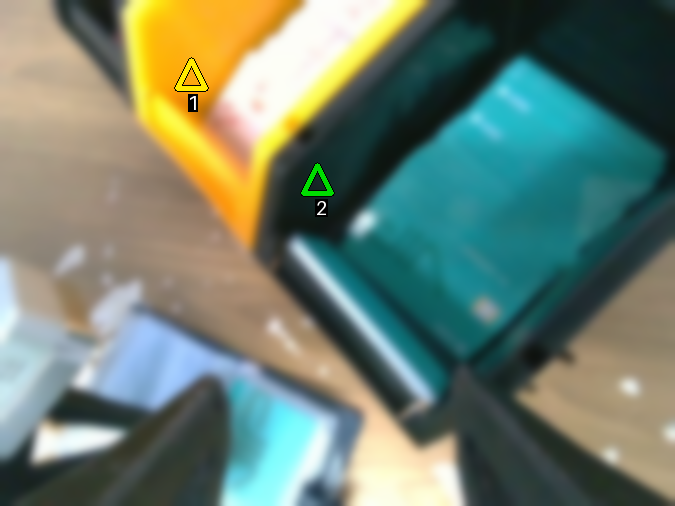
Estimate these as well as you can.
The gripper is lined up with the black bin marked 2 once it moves 0.010 metres to the left and 0.022 metres up.
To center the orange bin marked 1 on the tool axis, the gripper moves 0.084 metres to the left and 0.061 metres up.
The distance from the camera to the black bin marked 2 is 0.176 metres.
